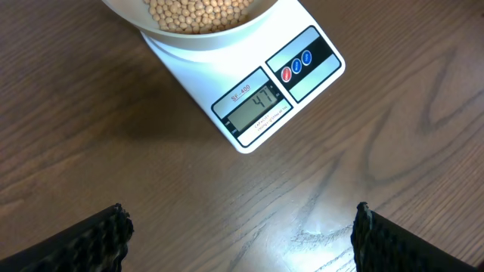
### In the direction the fingers point, how far is the display at (x=258, y=104) ahead of the jaws?
A. 8.6 cm
B. 17.0 cm
C. 33.5 cm
B

### Along the line the hand is pointing, how far ahead of the fingertips does the scale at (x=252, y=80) lie?
A. 10.8 cm
B. 18.0 cm
B

### Estimate the left/right move needed to align the gripper with the display at (x=258, y=104). [cm]
1.5 cm to the right

### In the end effector's frame, what is the left/right and up/down move toward the scale (cm)?
0.9 cm to the right / 1.2 cm up

